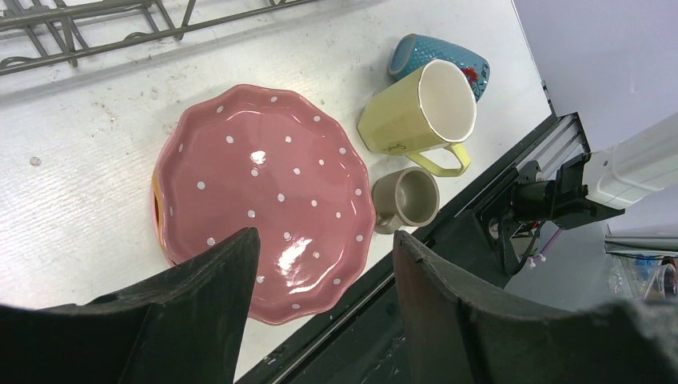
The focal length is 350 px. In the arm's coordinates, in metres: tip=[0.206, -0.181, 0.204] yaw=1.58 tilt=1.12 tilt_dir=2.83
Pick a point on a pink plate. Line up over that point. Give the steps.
Pink plate: pixel (260, 167)
Spot straight below the gripper: (214, 239)
Error right in the image ~ 0.023 m
Error up in the image ~ 0.060 m
Image right, in the arm's axes = (cos(yaw), sin(yaw)) = (cos(1.58), sin(1.58)) = (-0.009, 1.000)
Image up, in the arm's axes = (-sin(yaw), cos(yaw)) = (-1.000, -0.009)
Move = error right * image right + error up * image up = 0.023 * (-0.009, 1.000) + 0.060 * (-1.000, -0.009) = (-0.060, 0.022) m
New position = tip + move = (0.206, -0.181) + (-0.060, 0.022) = (0.146, -0.159) m
Length of the move = sqrt((-0.060)**2 + 0.022**2) = 0.064 m
Already lined up (within 0.02 m)? 0.064 >= 0.02, so no
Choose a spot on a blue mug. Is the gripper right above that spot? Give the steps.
Blue mug: pixel (420, 48)
Spot straight below the gripper: (214, 239)
Error right in the image ~ 0.201 m
Error up in the image ~ 0.221 m
Image right, in the arm's axes = (cos(yaw), sin(yaw)) = (cos(1.58), sin(1.58)) = (-0.009, 1.000)
Image up, in the arm's axes = (-sin(yaw), cos(yaw)) = (-1.000, -0.009)
Move = error right * image right + error up * image up = 0.201 * (-0.009, 1.000) + 0.221 * (-1.000, -0.009) = (-0.223, 0.199) m
New position = tip + move = (0.206, -0.181) + (-0.223, 0.199) = (-0.017, 0.018) m
Length of the move = sqrt((-0.223)**2 + 0.199**2) = 0.299 m
Lined up (within 0.02 m)? 0.299 >= 0.02, so no
